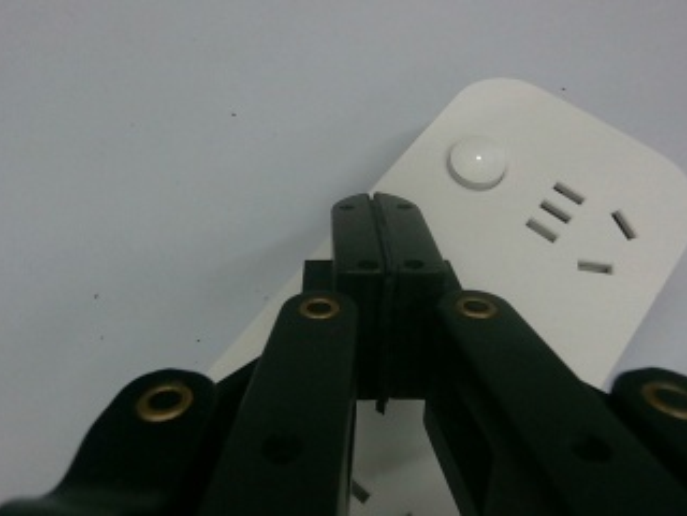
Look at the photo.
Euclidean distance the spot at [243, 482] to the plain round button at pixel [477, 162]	98 mm
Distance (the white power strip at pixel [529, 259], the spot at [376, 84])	94 mm
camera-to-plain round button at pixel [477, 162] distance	120 mm
